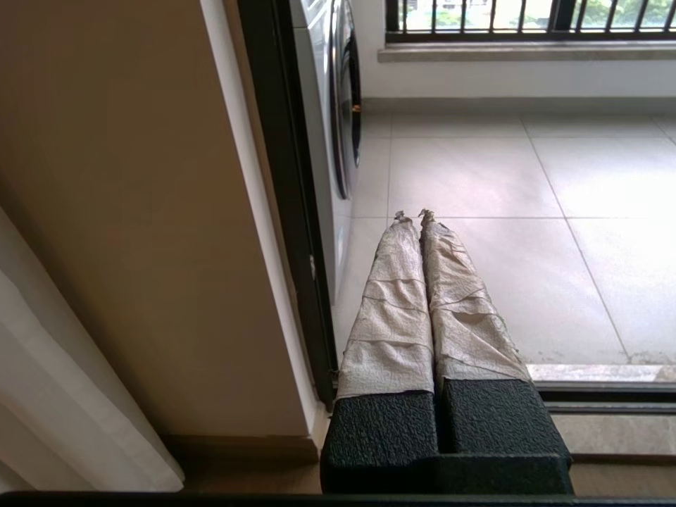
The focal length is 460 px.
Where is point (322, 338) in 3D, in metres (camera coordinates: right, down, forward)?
(-0.024, 0.141, 0.759)

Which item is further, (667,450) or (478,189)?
(478,189)

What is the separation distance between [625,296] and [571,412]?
1.428 ft

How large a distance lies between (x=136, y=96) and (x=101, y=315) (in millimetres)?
308

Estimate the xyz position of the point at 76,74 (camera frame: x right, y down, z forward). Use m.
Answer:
(-0.220, -0.152, 0.408)

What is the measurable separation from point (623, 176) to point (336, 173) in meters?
1.164

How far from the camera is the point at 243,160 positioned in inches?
18.46

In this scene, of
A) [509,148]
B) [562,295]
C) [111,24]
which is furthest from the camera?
[509,148]

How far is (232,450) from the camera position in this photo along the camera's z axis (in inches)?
33.27

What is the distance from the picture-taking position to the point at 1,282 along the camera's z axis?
44.6cm

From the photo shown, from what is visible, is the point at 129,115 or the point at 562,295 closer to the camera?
the point at 129,115

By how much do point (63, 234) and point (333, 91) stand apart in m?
0.542

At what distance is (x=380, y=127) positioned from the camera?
1.827 metres

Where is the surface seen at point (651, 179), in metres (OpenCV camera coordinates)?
(1.091, -0.260, 1.497)

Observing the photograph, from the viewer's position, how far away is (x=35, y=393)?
1.631 feet

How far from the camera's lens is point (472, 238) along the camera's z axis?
135.6cm

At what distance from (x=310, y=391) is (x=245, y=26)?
0.589m

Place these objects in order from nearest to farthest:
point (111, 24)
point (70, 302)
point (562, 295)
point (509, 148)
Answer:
point (111, 24), point (70, 302), point (562, 295), point (509, 148)

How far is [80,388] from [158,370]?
14.4 cm

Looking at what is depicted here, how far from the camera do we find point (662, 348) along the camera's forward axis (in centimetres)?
102.4

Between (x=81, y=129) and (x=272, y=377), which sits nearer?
(x=81, y=129)

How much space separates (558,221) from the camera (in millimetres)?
1380

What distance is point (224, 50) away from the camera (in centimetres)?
42.5
